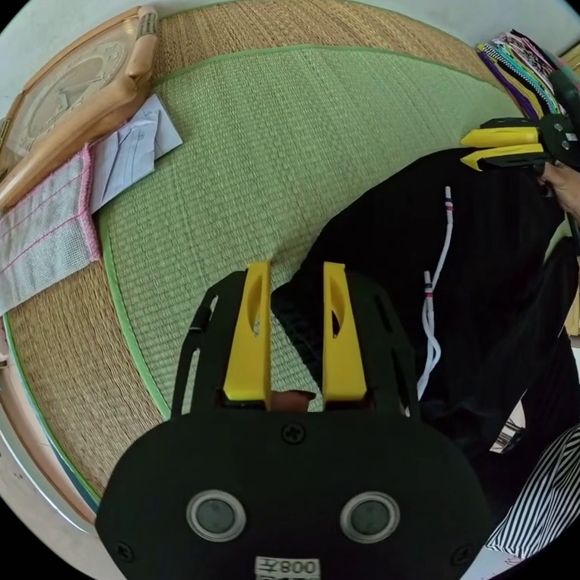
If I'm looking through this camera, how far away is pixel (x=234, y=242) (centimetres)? About 21.1 centimetres.
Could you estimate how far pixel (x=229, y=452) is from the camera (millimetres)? About 46 millimetres.
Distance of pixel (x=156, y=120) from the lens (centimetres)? About 18.3 centimetres.
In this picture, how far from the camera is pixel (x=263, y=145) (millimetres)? About 210 millimetres.
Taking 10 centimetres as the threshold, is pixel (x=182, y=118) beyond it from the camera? Yep.
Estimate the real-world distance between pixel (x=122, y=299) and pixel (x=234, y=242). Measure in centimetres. About 14.5 centimetres.
